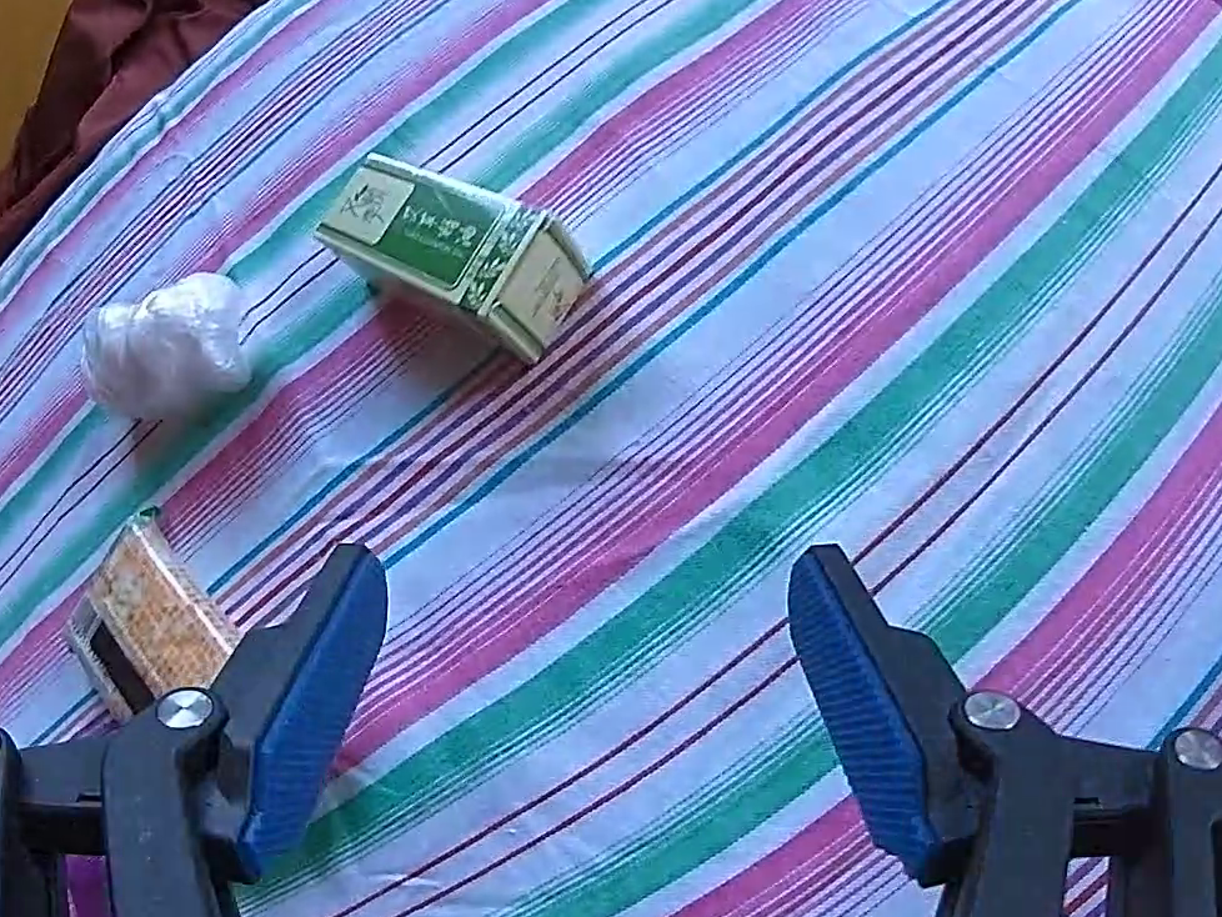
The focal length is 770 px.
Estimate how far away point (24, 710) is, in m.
0.21
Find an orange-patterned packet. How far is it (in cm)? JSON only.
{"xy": [153, 622], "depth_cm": 18.5}
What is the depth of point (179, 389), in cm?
21.6
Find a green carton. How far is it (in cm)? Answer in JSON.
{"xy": [459, 251], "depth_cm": 18.9}
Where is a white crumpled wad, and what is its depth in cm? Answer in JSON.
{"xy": [166, 345], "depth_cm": 20.8}
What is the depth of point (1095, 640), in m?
0.13
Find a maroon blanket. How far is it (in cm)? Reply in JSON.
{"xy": [166, 4], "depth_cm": 44.5}
